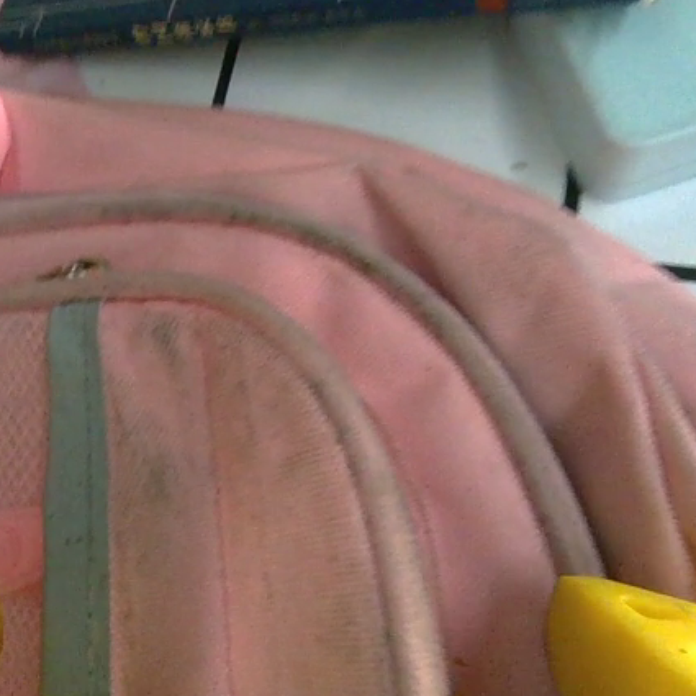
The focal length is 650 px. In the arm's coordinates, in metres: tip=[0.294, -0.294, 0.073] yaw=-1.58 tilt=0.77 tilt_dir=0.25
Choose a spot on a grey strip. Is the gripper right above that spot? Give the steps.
Grey strip: at (74, 685)
Going straight down, the gripper lands at: (272, 609)
Gap right in the image ≈ -0.029 m
Gap up in the image ≈ -0.011 m
Image right, in the arm's axes = (cos(yaw), sin(yaw)) = (cos(-1.58), sin(-1.58)) = (-0.009, -1.000)
Image up, in the arm's axes = (-sin(yaw), cos(yaw)) = (1.000, -0.009)
Move = gap right × image right + gap up × image up = -0.029 × (-0.009, -1.000) + (-0.011) × (1.000, -0.009) = (-0.011, 0.029) m
New position = tip + move = (0.294, -0.294) + (-0.011, 0.029) = (0.283, -0.265) m
Distance to move = √((-0.011)² + 0.029²) = 0.031 m
Lined up (within 0.02 m)? 0.031 ≥ 0.02, so no
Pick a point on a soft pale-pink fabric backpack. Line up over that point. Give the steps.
Soft pale-pink fabric backpack: at (274, 403)
Going straight down, the gripper lands at: (272, 609)
Gap right in the image ≈ 0.001 m
Gap up in the image ≈ 0.029 m
Image right, in the arm's axes = (cos(yaw), sin(yaw)) = (cos(-1.58), sin(-1.58)) = (-0.009, -1.000)
Image up, in the arm's axes = (-sin(yaw), cos(yaw)) = (1.000, -0.009)
Move = gap right × image right + gap up × image up = 0.001 × (-0.009, -1.000) + 0.029 × (1.000, -0.009) = (0.029, -0.001) m
New position = tip + move = (0.294, -0.294) + (0.029, -0.001) = (0.323, -0.295) m
Distance to move = √(0.029² + (-0.001)²) = 0.029 m
Already lined up (within 0.02 m)? 0.029 ≥ 0.02, so no
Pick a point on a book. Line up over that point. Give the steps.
Book: at (48, 17)
Going straight down, the gripper lands at: (272, 609)
Gap right in the image ≈ -0.080 m
Gap up in the image ≈ 0.165 m
Image right, in the arm's axes = (cos(yaw), sin(yaw)) = (cos(-1.58), sin(-1.58)) = (-0.009, -1.000)
Image up, in the arm's axes = (-sin(yaw), cos(yaw)) = (1.000, -0.009)
Move = gap right × image right + gap up × image up = -0.080 × (-0.009, -1.000) + 0.165 × (1.000, -0.009) = (0.166, 0.079) m
New position = tip + move = (0.294, -0.294) + (0.166, 0.079) = (0.460, -0.215) m
Distance to move = √(0.166² + 0.079²) = 0.184 m
Already lined up (within 0.02 m)? 0.184 ≥ 0.02, so no
